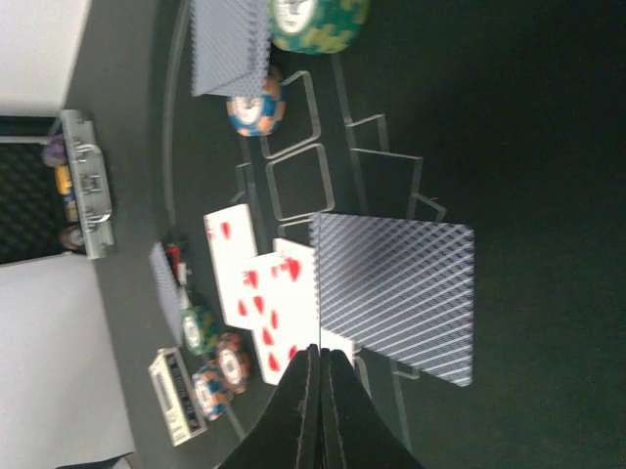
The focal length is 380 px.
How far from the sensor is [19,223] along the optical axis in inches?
25.27

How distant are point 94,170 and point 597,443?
574 mm

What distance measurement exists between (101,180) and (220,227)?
1.058ft

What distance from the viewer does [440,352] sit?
0.149 m

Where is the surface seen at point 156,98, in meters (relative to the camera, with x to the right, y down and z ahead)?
(-0.131, -0.119, 0.328)

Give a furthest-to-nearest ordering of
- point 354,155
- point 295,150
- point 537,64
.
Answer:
point 295,150
point 354,155
point 537,64

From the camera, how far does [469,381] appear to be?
0.142 metres

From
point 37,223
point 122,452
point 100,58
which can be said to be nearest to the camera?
point 100,58

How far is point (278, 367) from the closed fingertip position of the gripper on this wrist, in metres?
0.159

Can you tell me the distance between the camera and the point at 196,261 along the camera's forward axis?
320mm

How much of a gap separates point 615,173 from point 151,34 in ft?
1.115

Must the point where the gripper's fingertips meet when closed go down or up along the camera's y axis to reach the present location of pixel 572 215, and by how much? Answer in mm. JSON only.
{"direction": "up", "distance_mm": 39}

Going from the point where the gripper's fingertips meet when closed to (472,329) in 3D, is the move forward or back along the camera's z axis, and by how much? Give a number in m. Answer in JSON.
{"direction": "forward", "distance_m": 0.042}

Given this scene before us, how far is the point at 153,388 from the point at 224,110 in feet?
1.395

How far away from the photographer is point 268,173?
8.63 inches

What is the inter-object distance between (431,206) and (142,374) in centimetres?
54.0

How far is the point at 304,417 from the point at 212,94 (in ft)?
0.716

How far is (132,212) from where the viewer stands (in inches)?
17.51

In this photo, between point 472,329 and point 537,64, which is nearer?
point 537,64

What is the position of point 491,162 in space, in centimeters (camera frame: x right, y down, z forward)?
(5.9, -2.4, 12.3)

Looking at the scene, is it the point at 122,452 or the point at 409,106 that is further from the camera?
the point at 122,452

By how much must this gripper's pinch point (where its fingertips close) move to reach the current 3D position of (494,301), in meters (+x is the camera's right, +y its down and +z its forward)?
(0.060, -0.011, 0.034)

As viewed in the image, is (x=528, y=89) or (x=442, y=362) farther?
(x=442, y=362)

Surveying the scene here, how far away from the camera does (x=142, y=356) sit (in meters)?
0.530

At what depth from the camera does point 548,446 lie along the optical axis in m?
0.124

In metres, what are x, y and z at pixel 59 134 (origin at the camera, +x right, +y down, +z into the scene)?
(-0.369, -0.150, 0.559)

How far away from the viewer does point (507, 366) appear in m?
0.130
